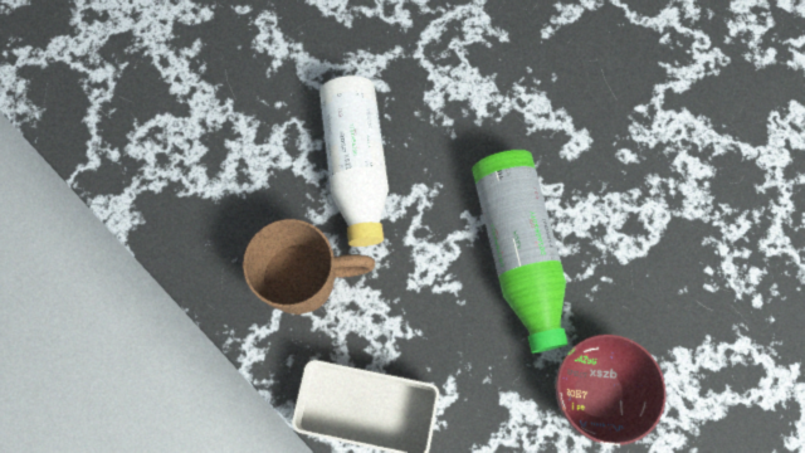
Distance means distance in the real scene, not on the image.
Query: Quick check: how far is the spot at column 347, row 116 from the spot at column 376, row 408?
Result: 248 mm
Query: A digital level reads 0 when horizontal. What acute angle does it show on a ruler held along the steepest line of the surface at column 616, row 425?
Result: 47 deg
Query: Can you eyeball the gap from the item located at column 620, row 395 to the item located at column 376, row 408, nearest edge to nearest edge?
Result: 92 mm
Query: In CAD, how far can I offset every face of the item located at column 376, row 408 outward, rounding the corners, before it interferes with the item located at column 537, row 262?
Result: 83 mm
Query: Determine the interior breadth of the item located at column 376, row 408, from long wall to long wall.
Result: 53 mm
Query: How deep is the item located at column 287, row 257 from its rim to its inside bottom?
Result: 56 mm
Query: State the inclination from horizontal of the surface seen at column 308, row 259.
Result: 0 deg
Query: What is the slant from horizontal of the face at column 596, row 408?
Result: 0 deg
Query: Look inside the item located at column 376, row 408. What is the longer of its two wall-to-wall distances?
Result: 105 mm
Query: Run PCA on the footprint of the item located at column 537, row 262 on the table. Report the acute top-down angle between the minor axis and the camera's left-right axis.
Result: 11 deg
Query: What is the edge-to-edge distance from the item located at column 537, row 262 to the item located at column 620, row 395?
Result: 5 mm
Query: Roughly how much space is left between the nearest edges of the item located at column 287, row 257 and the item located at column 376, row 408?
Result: 42 mm
